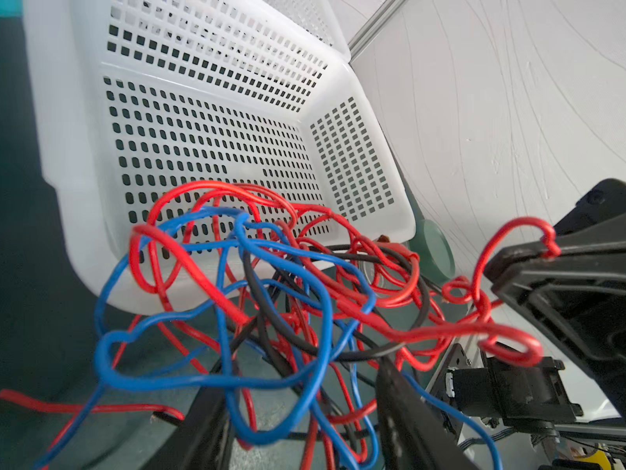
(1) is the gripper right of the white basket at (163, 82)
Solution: Yes
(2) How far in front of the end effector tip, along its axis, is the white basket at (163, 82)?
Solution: 0.250 metres
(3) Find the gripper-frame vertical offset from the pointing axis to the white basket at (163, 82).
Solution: Up: 0.090 metres
